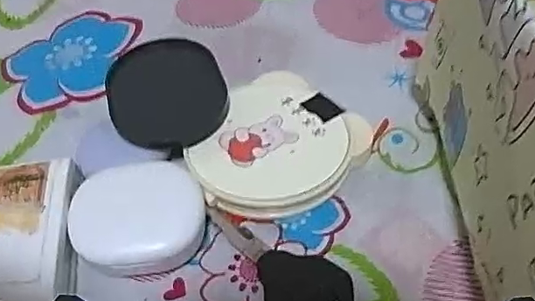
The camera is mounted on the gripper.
> the black round lid at pixel column 169, row 99, width
I need it in inches. Roughly is fine. Digits only.
2
